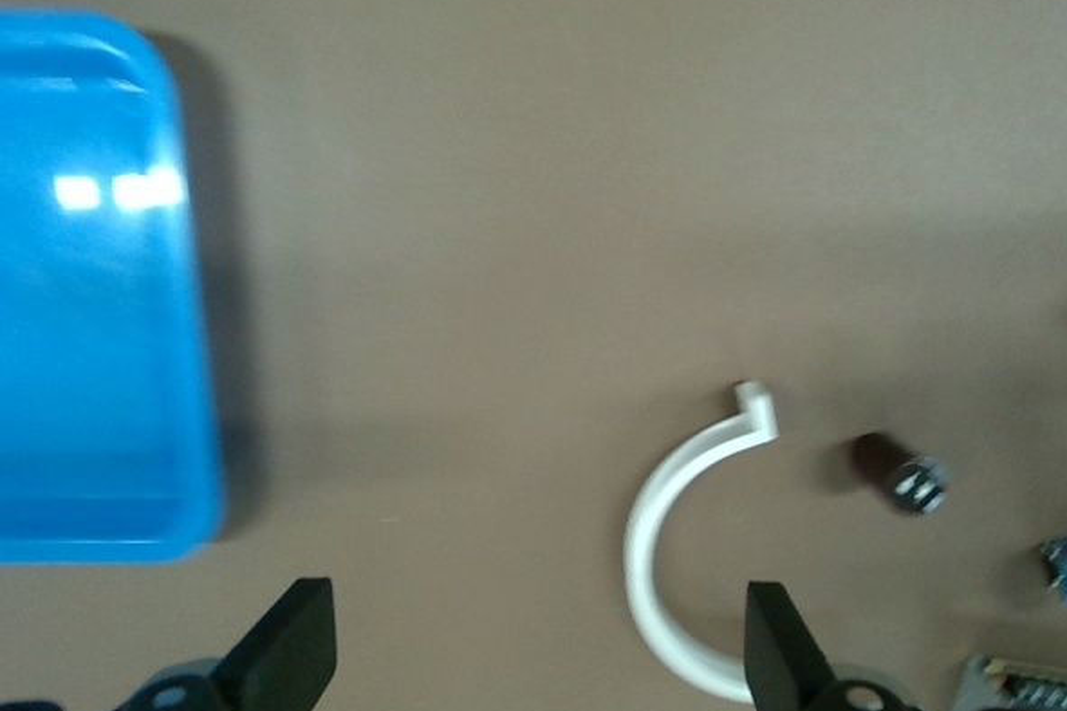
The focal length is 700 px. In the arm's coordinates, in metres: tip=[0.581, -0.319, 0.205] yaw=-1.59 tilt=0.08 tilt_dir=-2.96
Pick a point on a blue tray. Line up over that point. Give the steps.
Blue tray: at (111, 457)
Where the gripper would land: (557, 407)
Error right in the picture ~ -0.238 m
Error up in the picture ~ -0.023 m
Picture right, in the arm's axes = (cos(yaw), sin(yaw)) = (cos(-1.59), sin(-1.59)) = (-0.019, -1.000)
Picture up, in the arm's axes = (-sin(yaw), cos(yaw)) = (1.000, -0.019)
Move = error right * picture right + error up * picture up = -0.238 * (-0.019, -1.000) + (-0.023) * (1.000, -0.019) = (-0.018, 0.238) m
Goal = tip + move = (0.581, -0.319) + (-0.018, 0.238) = (0.563, -0.081) m
Distance to move = sqrt((-0.018)**2 + 0.238**2) = 0.239 m
Lined up to begin with (within 0.02 m)? 0.239 >= 0.02, so no
